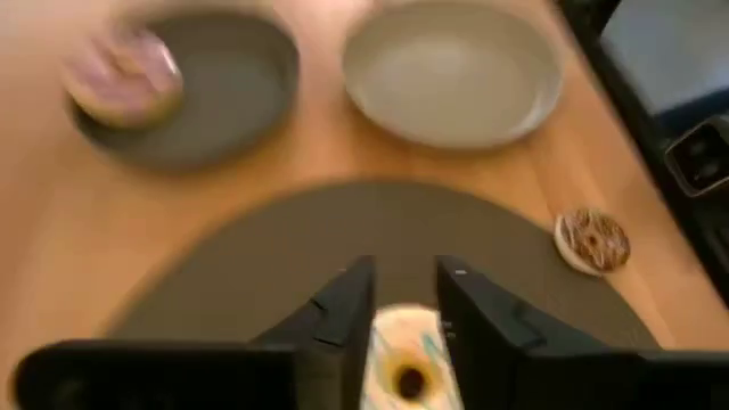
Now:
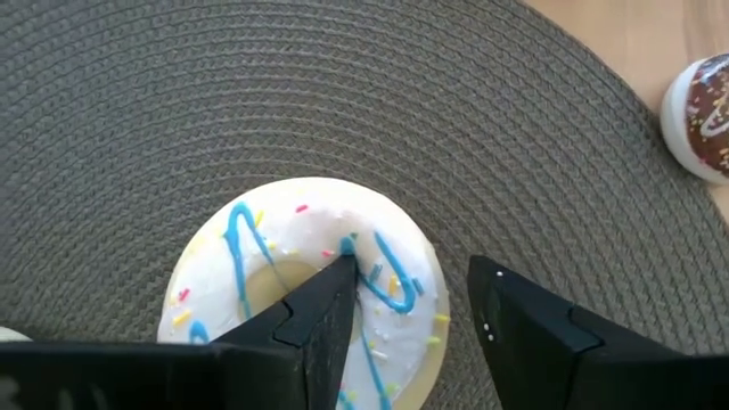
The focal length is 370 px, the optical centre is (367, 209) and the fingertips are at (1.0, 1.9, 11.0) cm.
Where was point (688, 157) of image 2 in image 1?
[572, 259]
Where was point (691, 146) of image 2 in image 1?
[573, 253]
